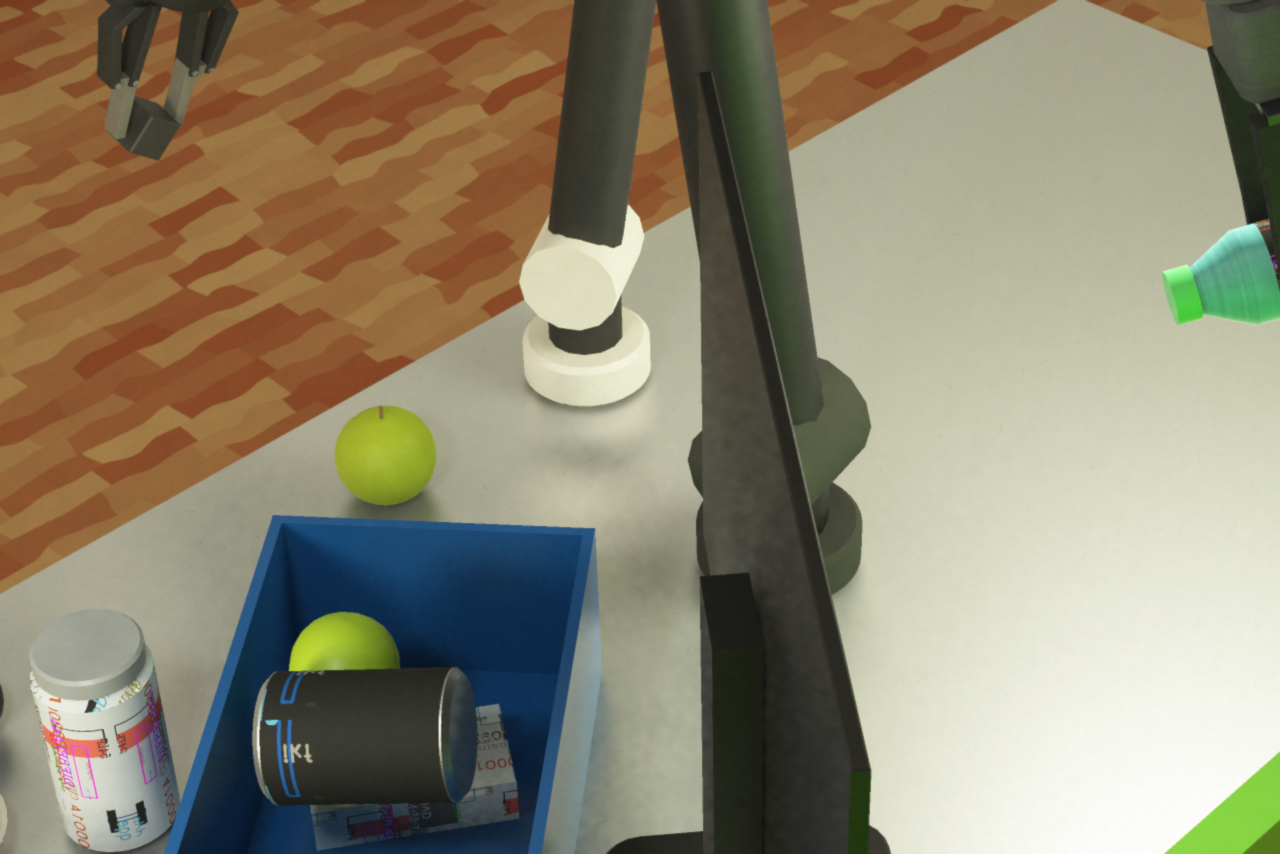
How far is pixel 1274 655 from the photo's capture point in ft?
5.340

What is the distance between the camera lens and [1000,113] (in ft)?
7.089

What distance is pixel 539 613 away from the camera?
5.233 feet

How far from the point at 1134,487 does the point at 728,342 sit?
54.7 cm

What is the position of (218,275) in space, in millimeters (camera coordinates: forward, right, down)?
(3241, -535, -192)

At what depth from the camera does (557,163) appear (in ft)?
5.785

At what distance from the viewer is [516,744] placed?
157.7cm

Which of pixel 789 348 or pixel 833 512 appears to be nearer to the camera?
pixel 789 348

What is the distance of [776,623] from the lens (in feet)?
3.876

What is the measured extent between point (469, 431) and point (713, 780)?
0.593 metres

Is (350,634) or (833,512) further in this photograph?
(833,512)

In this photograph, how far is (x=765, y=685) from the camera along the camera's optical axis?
1255mm

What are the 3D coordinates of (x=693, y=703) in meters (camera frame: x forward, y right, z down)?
(1.606, 0.034, 0.174)

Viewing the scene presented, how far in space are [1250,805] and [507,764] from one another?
26.19 inches

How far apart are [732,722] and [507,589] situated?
0.348m

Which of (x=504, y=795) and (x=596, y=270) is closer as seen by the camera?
(x=504, y=795)

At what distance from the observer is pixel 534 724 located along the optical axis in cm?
159.0
